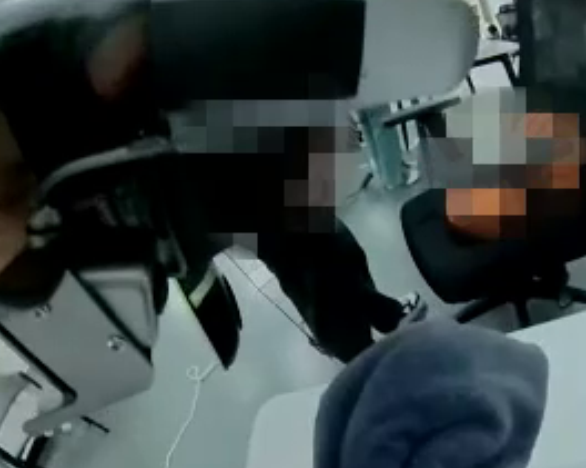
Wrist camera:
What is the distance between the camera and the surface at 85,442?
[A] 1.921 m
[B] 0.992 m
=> [A] 1.921 m
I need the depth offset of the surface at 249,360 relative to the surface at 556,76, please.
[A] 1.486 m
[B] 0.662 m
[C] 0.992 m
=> [C] 0.992 m
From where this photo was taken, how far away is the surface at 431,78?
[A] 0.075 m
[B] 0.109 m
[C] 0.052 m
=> [A] 0.075 m
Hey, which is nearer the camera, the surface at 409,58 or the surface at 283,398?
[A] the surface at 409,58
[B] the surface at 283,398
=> [A] the surface at 409,58
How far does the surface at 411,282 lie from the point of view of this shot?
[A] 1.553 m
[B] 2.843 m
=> [A] 1.553 m
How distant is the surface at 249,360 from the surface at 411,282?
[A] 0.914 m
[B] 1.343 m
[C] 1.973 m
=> [A] 0.914 m
